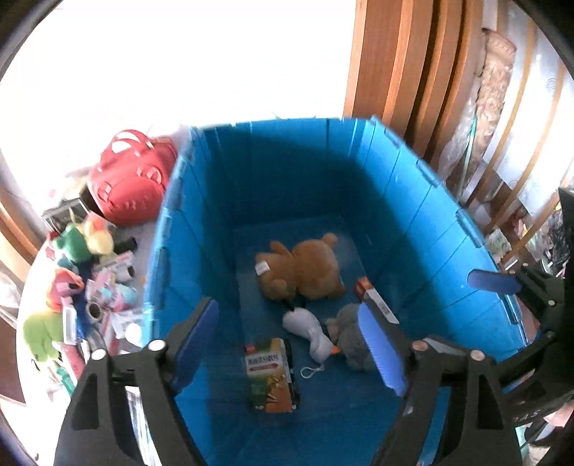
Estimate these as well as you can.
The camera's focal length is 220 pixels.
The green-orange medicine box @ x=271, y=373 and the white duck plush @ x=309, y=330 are 112 millimeters apart.
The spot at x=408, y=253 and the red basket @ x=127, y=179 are 718 millimeters apart.
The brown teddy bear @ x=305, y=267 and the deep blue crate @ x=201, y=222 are 217 millimeters apart.
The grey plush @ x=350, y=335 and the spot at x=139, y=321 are 452 millimeters apart.
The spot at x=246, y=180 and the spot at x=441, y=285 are 450 millimeters apart.
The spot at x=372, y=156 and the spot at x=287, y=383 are 495 millimeters apart.
